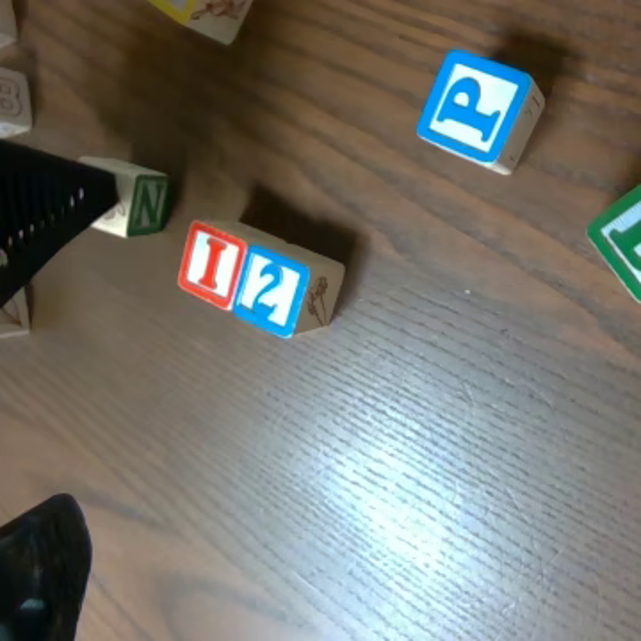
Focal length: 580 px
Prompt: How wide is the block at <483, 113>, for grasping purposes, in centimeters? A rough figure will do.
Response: 4 centimeters

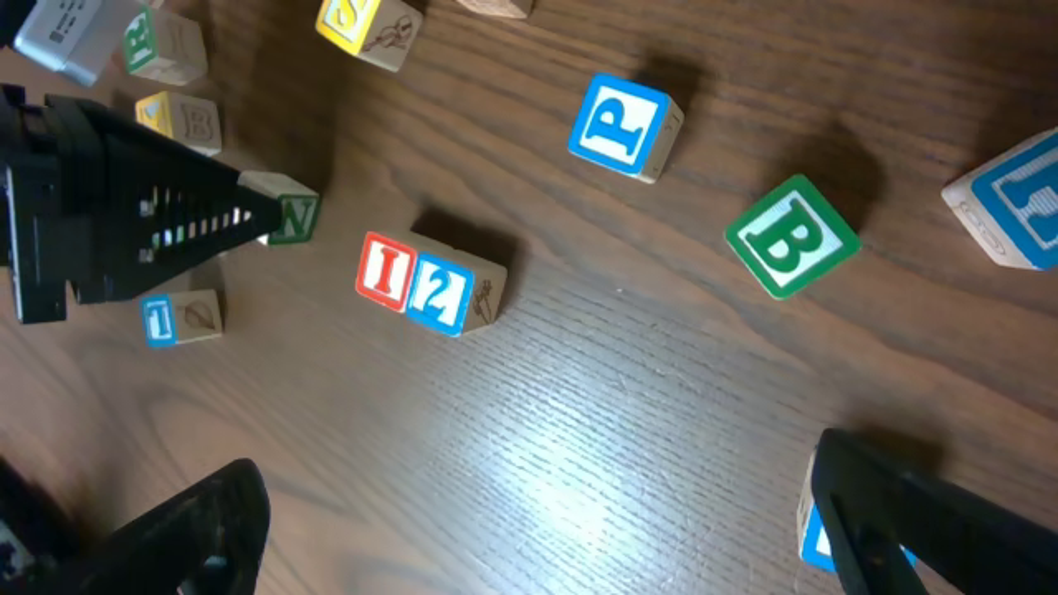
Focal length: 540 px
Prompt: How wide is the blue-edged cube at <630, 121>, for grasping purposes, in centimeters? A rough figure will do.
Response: 4 centimeters

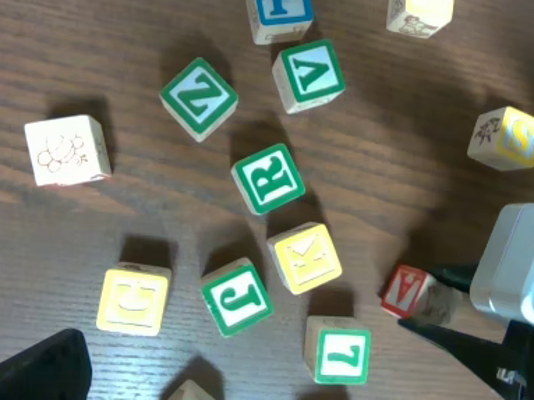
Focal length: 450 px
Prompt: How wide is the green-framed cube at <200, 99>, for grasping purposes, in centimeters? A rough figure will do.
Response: 3 centimeters

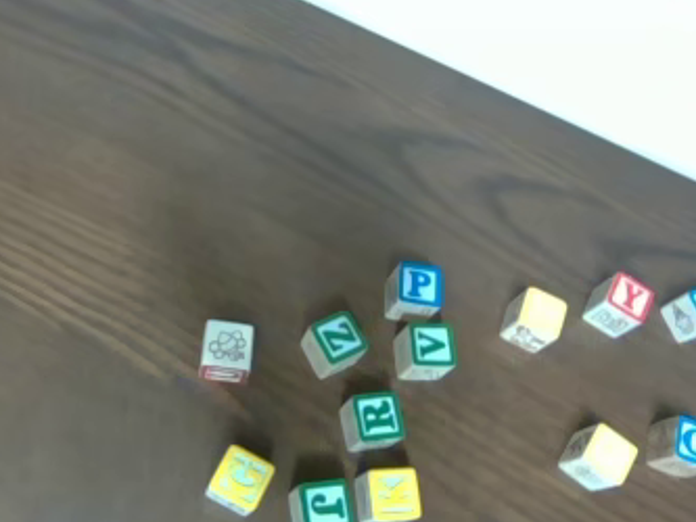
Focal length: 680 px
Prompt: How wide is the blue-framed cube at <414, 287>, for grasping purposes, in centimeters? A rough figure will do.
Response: 4 centimeters

